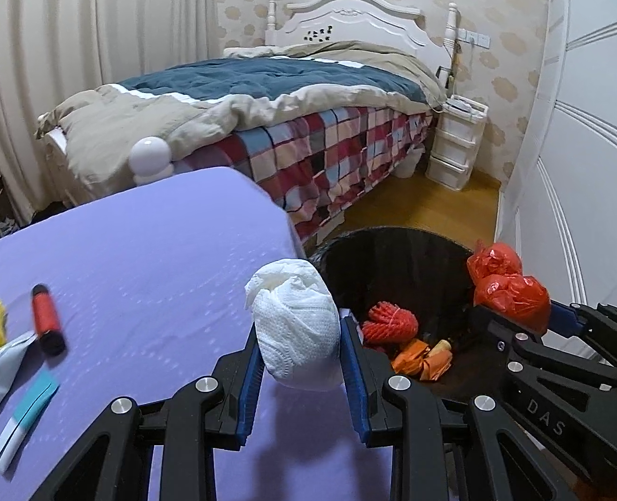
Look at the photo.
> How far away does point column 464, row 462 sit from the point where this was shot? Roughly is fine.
About 5 cm.
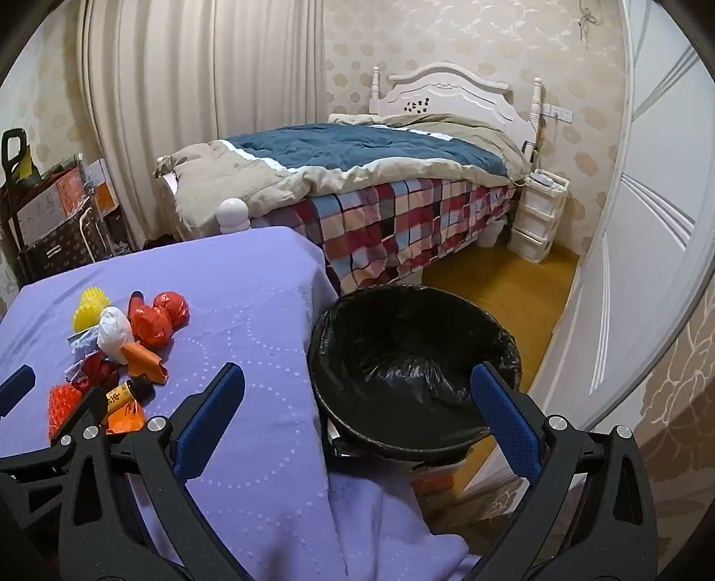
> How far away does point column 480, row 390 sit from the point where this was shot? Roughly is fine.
About 10 cm.
